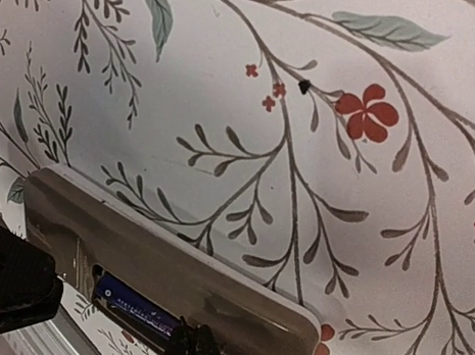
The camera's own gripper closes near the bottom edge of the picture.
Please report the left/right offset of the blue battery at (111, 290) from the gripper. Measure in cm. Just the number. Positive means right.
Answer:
-2.7
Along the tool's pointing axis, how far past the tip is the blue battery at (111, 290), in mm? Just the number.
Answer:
21
